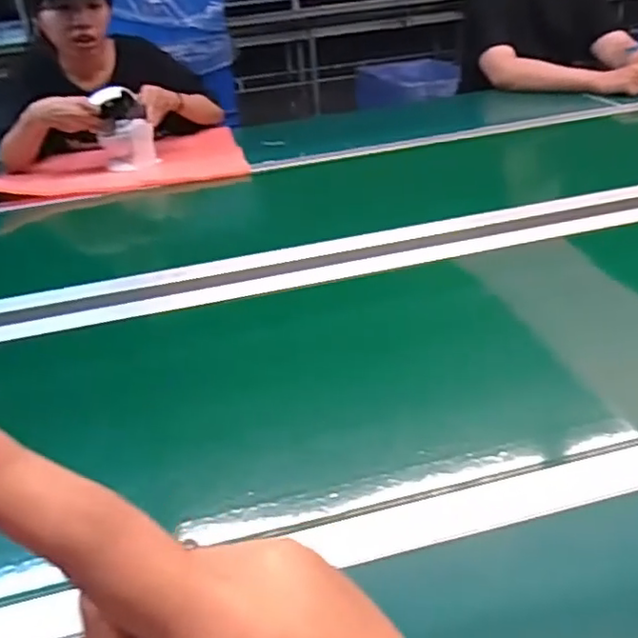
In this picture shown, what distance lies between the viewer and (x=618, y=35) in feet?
5.829

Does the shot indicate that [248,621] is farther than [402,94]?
No

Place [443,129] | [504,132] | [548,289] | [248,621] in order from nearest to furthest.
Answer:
[248,621] → [548,289] → [504,132] → [443,129]

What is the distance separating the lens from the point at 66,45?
53.37 inches

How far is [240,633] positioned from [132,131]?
129.5 centimetres

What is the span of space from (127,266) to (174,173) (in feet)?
1.137

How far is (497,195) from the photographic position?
1830 millimetres

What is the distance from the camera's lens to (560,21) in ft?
5.819

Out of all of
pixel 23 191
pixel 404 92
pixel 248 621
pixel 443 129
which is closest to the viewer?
pixel 248 621

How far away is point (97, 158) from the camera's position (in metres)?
1.344

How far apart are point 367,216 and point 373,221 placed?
0.027m

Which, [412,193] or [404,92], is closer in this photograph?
[412,193]

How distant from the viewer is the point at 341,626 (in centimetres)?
14.8

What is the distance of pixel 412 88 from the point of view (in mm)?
2619

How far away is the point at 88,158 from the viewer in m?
1.393

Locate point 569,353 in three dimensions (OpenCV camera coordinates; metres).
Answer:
(0.329, 0.046, 0.815)

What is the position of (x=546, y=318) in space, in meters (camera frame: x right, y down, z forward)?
(0.304, -0.001, 0.832)

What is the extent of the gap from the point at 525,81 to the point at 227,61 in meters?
1.185

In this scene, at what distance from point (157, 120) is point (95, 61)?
22.9 cm

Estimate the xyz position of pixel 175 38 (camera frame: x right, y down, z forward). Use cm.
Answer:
(-52.7, -103.2, 228.5)

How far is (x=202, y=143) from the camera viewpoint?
4.631 feet

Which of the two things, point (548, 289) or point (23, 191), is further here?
point (23, 191)

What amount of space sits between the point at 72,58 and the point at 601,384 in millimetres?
1276
